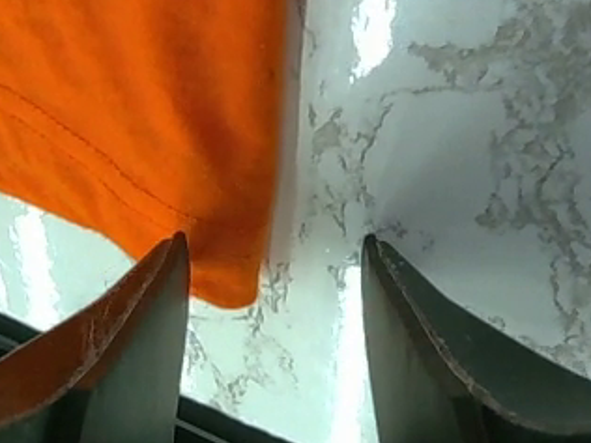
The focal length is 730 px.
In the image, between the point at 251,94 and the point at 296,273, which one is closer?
the point at 251,94

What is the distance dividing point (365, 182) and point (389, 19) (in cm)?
3.4

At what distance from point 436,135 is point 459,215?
0.054ft

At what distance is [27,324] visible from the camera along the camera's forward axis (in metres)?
0.233

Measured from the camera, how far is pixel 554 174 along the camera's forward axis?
0.126 meters

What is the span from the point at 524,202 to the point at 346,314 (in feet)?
0.167

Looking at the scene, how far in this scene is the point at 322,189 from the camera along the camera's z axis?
0.151 m

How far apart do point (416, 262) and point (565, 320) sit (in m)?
0.030

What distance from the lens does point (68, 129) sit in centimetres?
16.7

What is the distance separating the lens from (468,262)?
14.4cm

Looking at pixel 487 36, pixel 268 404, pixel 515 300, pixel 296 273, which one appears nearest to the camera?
pixel 487 36

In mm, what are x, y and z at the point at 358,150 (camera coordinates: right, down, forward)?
(12, -14, 143)

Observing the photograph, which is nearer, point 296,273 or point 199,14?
point 199,14

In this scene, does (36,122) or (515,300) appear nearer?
(515,300)

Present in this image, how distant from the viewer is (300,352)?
17.8 centimetres

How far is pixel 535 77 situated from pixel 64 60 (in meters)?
0.099

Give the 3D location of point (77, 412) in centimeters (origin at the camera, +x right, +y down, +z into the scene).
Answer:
(-2.1, 1.8, 7.2)

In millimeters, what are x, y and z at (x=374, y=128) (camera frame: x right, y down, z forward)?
(15, -18, 138)

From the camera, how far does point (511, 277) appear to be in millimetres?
141

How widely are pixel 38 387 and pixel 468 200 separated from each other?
0.086 meters

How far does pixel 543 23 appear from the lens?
0.115 m

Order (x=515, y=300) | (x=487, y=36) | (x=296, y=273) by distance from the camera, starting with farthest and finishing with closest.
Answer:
(x=296, y=273) > (x=515, y=300) > (x=487, y=36)

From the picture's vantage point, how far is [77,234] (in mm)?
197
